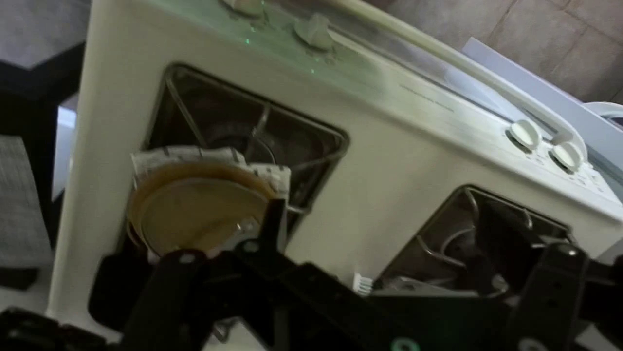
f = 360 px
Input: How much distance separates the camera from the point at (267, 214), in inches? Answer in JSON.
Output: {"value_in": 5.5}
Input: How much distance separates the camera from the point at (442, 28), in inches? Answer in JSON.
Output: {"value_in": 46.4}
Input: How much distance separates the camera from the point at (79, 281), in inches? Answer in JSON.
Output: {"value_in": 21.0}
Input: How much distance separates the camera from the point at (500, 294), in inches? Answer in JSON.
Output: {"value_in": 19.5}
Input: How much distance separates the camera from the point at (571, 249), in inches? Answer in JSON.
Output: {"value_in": 4.5}
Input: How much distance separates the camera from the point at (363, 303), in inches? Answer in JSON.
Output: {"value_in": 3.3}
